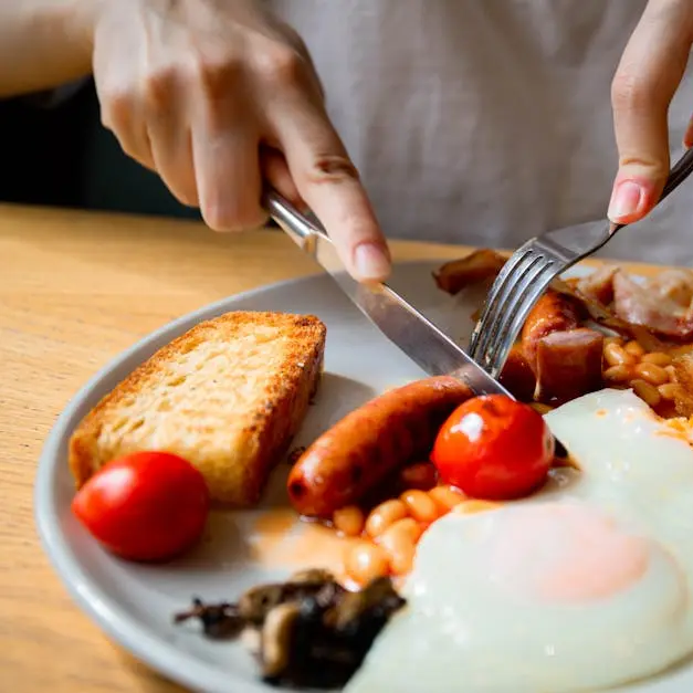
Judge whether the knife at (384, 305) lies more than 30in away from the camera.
No
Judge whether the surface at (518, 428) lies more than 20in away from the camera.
No
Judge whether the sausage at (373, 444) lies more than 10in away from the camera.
Yes
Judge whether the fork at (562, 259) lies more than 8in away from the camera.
Yes
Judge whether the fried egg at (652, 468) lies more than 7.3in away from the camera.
Yes
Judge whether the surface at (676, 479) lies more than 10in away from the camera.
Yes
